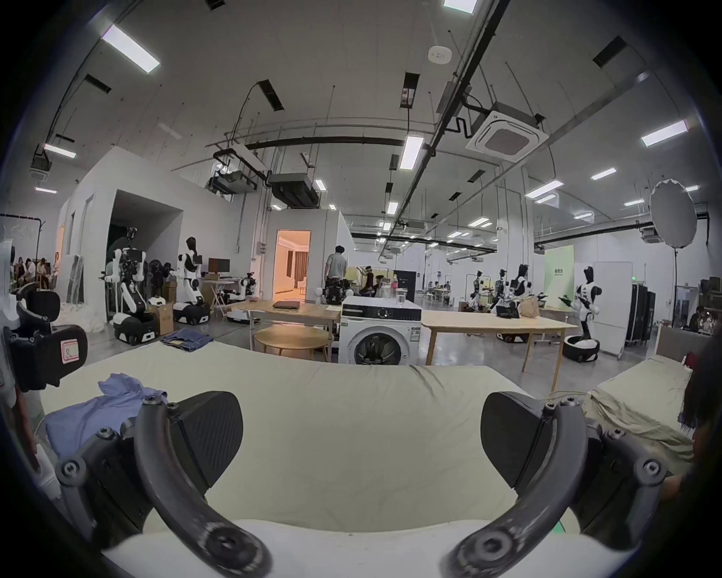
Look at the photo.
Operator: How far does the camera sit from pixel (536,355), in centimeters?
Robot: 264.6 centimeters
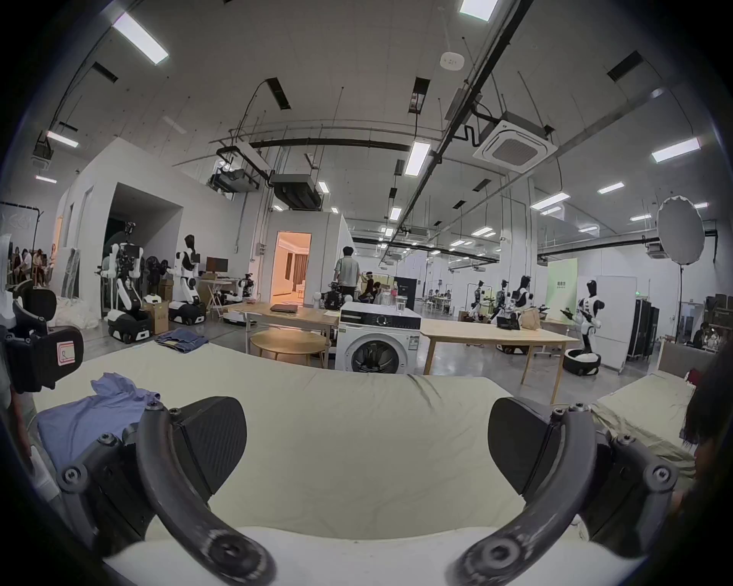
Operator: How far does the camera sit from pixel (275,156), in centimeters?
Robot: 520.8 centimeters
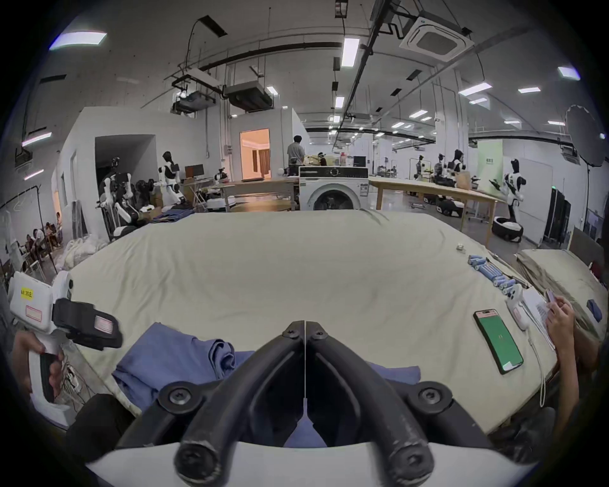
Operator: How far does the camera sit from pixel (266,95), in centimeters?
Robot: 461.9 centimeters
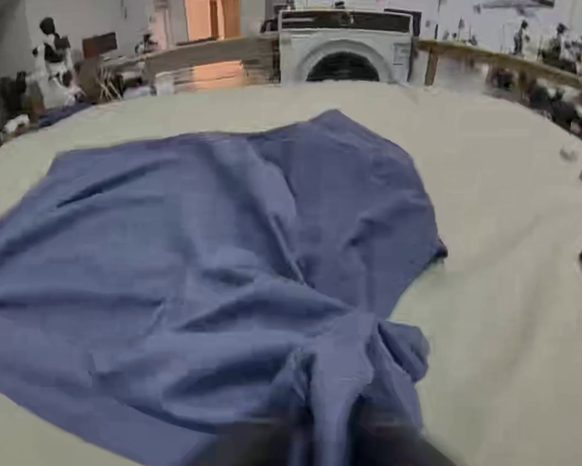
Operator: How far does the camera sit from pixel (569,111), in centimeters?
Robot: 264.6 centimeters
